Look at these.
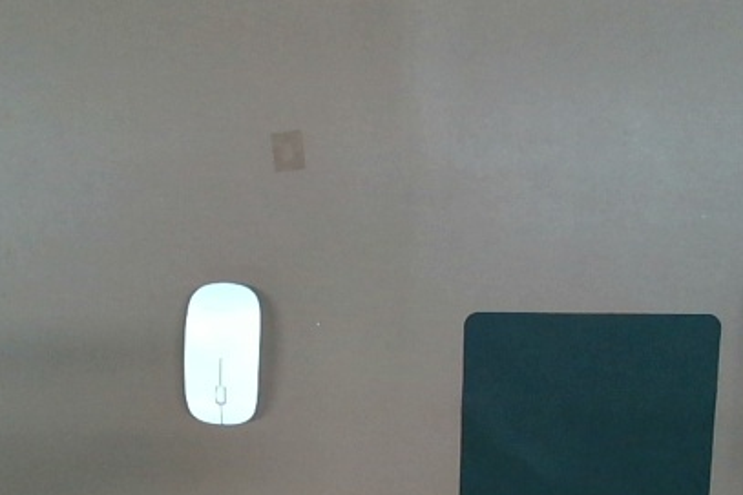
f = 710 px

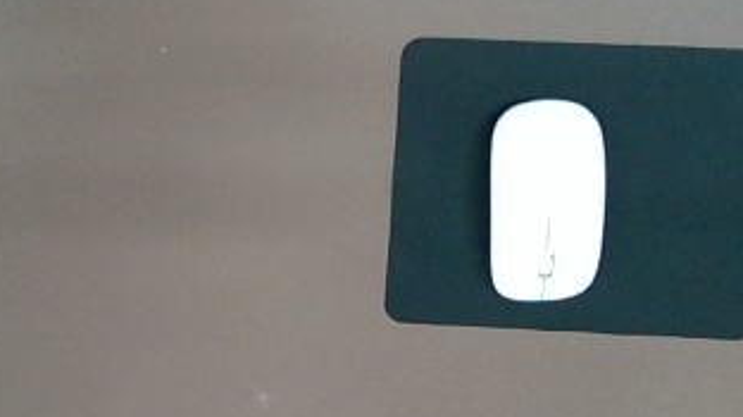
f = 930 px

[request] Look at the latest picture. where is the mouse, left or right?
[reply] right
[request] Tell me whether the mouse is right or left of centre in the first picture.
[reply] left
